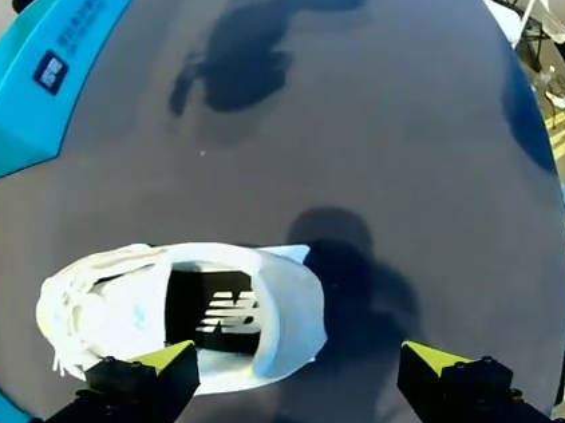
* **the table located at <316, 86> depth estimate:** 26.8 centimeters
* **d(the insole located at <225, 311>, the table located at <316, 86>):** 22.6 centimeters
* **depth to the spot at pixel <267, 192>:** 24.6 centimeters
